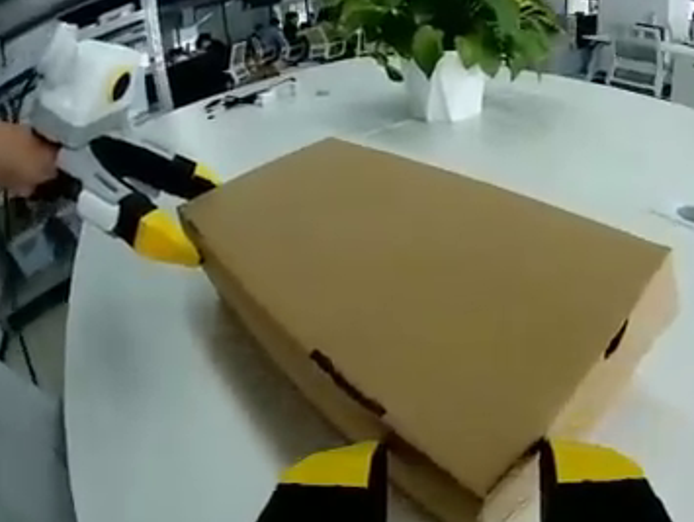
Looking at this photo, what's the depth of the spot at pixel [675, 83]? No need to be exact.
2.01 meters.
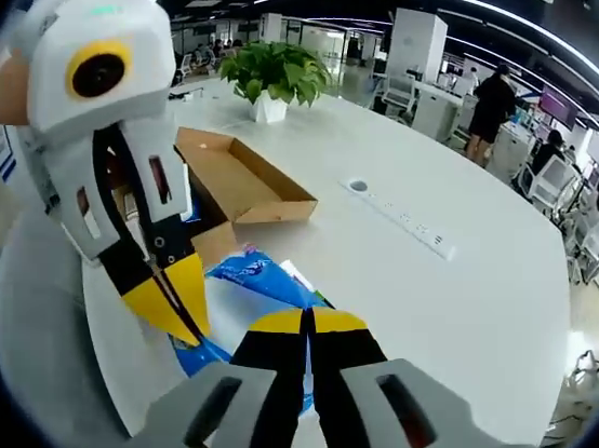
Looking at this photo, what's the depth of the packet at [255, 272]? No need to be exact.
0.14 meters.
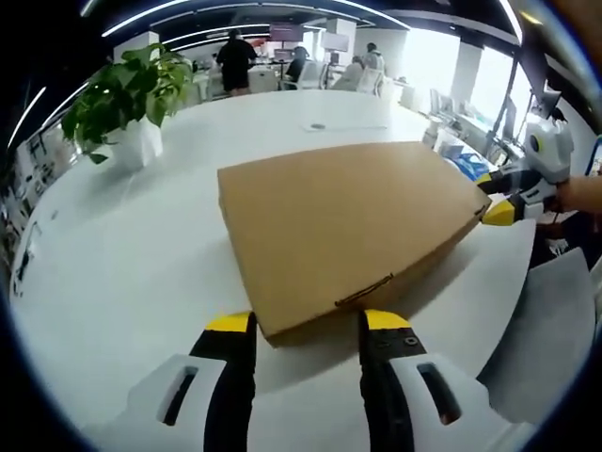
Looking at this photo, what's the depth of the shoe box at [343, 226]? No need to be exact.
0.13 meters.
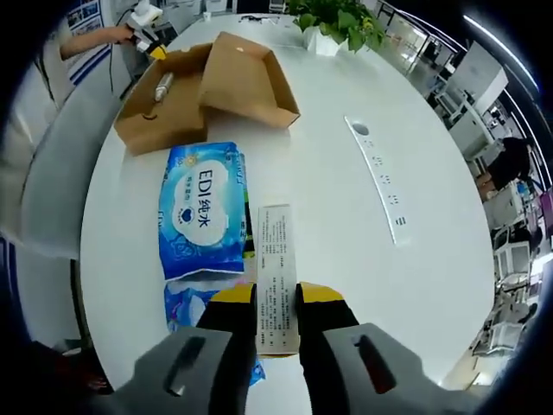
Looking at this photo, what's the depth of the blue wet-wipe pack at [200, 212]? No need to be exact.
0.20 meters.
